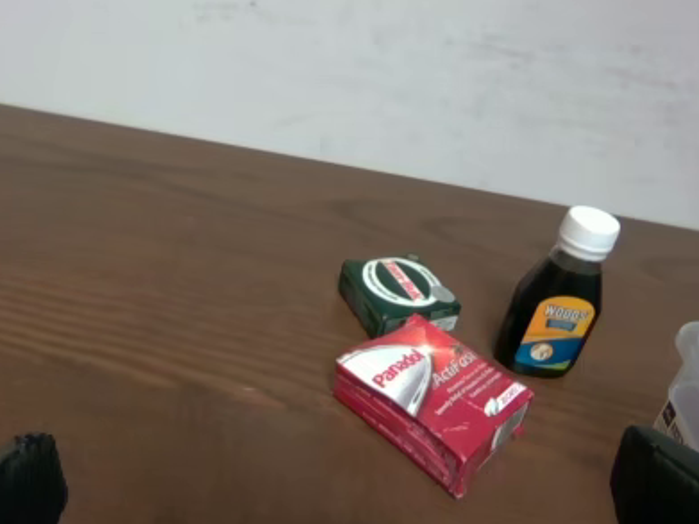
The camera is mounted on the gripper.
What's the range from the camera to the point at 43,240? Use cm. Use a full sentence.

From where the picture was taken, the point at 43,240 is about 42 centimeters away.

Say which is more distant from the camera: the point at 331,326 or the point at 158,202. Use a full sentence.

Of the point at 331,326 and the point at 158,202, the more distant from the viewpoint is the point at 158,202.

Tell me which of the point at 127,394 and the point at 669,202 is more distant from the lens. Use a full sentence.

Measured from the camera, the farther of the point at 127,394 and the point at 669,202 is the point at 669,202.

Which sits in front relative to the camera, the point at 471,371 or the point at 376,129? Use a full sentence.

In the depth comparison of the point at 471,371 and the point at 376,129, the closer one is the point at 471,371.

